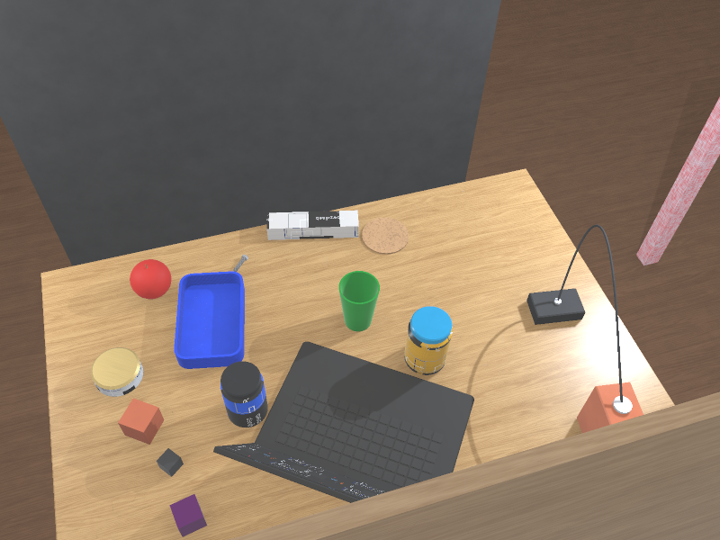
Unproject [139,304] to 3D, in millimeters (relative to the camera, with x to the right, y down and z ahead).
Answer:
(-427, 67, 1391)

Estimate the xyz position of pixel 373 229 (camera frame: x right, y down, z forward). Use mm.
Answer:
(27, -84, 1514)

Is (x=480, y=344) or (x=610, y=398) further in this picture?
(x=480, y=344)

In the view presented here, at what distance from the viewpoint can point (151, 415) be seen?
1.199 m

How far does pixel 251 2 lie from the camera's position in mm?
1418

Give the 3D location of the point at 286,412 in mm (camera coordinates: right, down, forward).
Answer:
(-127, 247, 1247)

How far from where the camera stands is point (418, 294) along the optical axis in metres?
1.421

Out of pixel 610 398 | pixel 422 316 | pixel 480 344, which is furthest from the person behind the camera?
pixel 480 344

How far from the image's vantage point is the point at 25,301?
252.4 centimetres

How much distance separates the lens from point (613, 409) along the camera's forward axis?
1.147 meters

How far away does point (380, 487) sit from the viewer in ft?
3.842

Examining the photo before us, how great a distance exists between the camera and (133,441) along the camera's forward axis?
4.007ft

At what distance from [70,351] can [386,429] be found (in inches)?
23.54

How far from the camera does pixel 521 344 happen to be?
1357mm

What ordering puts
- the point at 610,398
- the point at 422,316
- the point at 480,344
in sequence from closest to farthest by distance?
1. the point at 610,398
2. the point at 422,316
3. the point at 480,344

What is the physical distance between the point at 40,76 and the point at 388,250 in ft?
2.505

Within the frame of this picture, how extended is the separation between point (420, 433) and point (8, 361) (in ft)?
5.609

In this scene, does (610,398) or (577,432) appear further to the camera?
(577,432)

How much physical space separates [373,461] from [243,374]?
10.24 inches

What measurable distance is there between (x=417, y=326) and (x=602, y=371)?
1.221ft

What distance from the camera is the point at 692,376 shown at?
2.407 meters

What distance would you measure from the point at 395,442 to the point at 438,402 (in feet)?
0.357

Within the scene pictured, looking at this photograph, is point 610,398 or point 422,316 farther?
point 422,316
